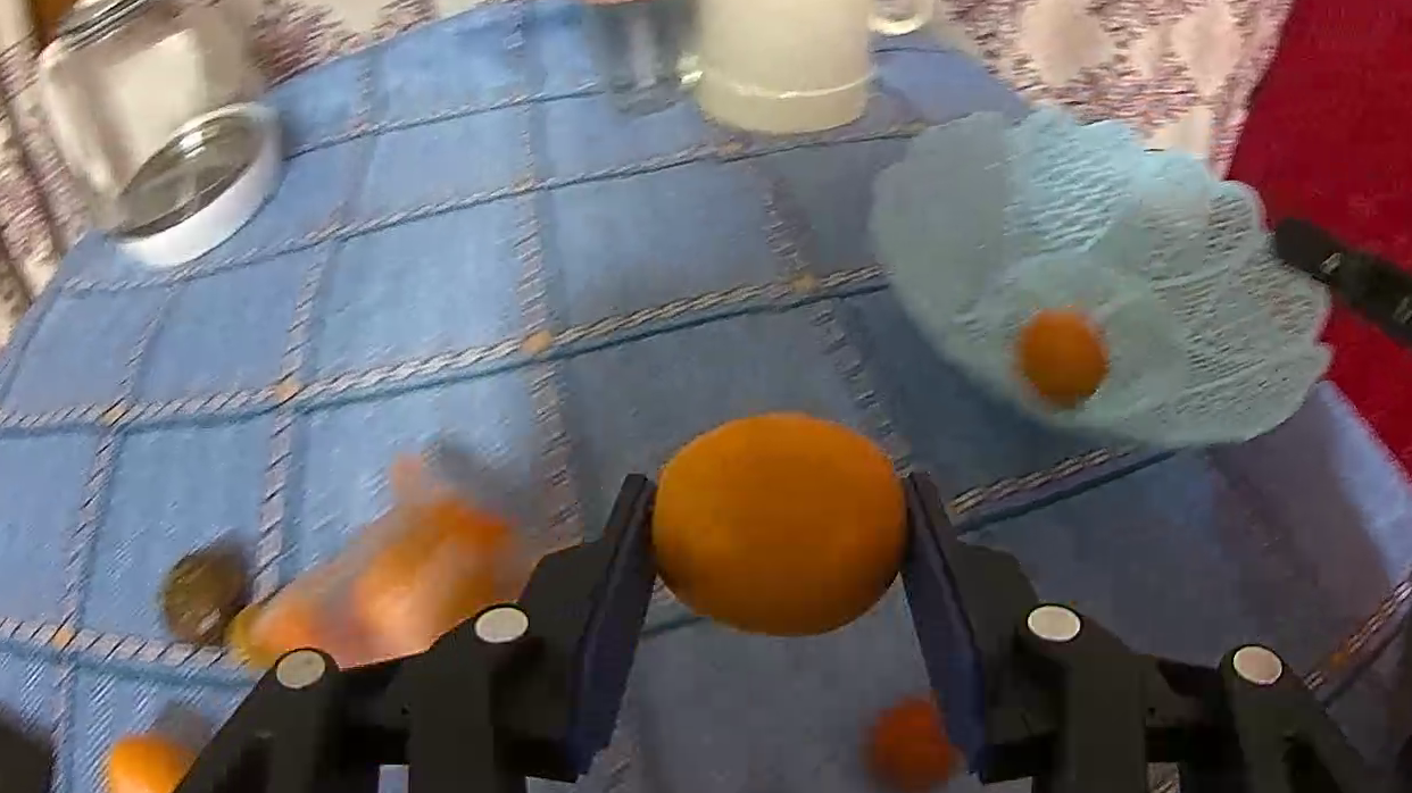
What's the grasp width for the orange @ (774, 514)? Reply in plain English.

Measured across, the orange @ (774, 514) comes to 3.9cm.

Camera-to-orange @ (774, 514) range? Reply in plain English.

The orange @ (774, 514) lies at roughly 9.8cm from the camera.

